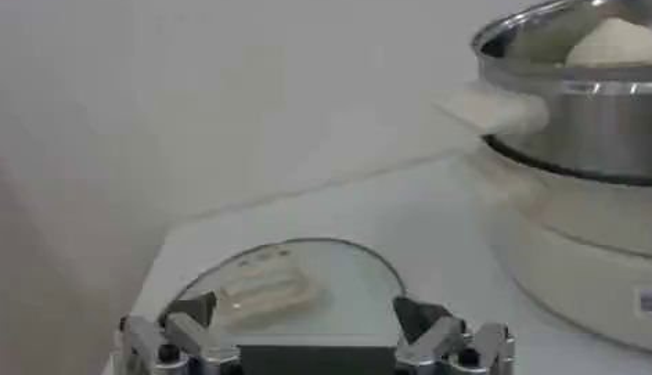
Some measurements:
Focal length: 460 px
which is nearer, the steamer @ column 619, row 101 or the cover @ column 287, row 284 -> The steamer.
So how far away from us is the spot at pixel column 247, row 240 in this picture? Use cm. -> 64.5 cm.
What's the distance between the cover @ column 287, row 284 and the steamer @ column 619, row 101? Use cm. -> 31.6 cm.
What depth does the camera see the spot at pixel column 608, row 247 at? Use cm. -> 32.9 cm.
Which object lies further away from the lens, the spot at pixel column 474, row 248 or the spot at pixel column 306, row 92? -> The spot at pixel column 306, row 92.
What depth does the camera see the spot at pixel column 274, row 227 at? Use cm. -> 65.3 cm.
